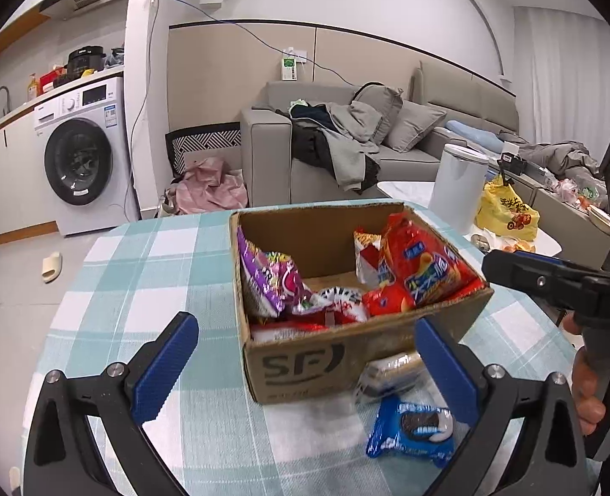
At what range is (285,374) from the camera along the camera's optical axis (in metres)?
0.172

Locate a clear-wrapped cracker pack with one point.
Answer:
(391, 374)

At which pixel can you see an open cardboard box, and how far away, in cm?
[313,368], 17.4 cm

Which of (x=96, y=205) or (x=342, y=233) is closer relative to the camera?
(x=342, y=233)

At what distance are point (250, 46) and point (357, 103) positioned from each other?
0.877m

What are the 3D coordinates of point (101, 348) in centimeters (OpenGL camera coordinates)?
(-24.5, -12.3, -22.5)

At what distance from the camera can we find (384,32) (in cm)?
156.5

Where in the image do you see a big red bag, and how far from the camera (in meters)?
[423,266], 0.162 meters

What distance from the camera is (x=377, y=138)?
1.549 metres

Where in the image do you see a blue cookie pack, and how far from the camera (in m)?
(412, 433), 0.159 m

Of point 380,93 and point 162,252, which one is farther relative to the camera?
point 380,93

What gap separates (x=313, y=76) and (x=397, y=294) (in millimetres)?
2009

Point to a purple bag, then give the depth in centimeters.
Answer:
[266,279], 19.3 centimeters

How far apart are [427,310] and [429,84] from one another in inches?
102.42

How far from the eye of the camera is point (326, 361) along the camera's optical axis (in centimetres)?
17.1

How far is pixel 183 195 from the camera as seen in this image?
1423 millimetres

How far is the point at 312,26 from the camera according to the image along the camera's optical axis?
1.417 meters

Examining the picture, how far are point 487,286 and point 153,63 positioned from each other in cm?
162.5

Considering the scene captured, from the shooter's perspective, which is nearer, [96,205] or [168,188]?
[96,205]

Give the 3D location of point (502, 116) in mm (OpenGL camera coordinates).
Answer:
(2601, 1695, -2350)

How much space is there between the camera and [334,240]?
1.042ft

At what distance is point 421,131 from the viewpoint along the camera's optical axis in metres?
1.581
